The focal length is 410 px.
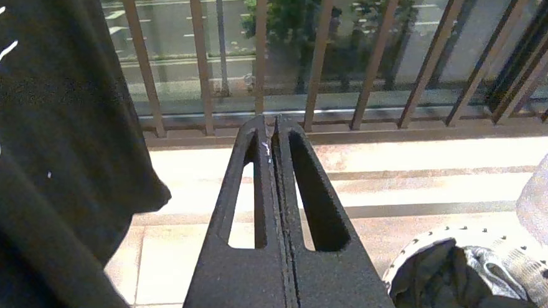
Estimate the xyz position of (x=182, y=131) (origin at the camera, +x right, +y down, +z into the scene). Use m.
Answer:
(-0.262, -0.065, 1.144)

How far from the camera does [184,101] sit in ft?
3.770

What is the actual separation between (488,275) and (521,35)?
62.8cm

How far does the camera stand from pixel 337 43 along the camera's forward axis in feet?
3.488

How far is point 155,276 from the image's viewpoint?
1.154 m

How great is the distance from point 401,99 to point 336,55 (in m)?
0.250

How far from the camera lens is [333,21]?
101.5 centimetres

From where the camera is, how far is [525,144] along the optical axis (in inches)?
47.79

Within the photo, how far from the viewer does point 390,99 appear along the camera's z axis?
1.200m

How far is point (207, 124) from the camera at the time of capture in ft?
3.739

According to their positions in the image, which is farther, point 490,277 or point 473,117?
point 473,117

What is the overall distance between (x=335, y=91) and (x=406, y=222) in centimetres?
46.5

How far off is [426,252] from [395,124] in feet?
1.334

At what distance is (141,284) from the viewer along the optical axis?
1.139 meters

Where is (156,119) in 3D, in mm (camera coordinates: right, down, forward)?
(-334, -100, 1126)

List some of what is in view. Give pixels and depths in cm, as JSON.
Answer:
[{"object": "tiled floor", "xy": [171, 265], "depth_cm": 117.1}]
